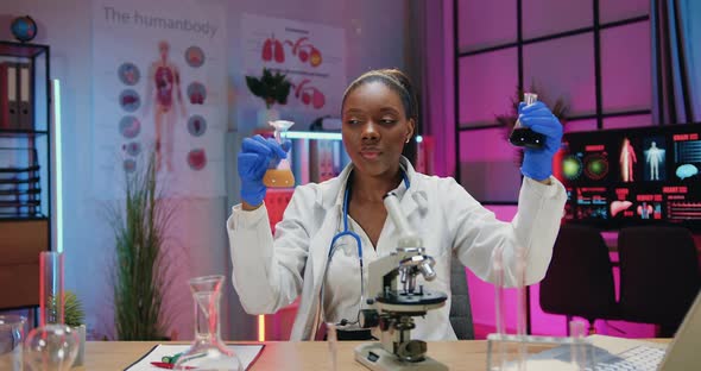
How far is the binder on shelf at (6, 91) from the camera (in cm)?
328.9
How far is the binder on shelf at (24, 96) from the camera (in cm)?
332.9
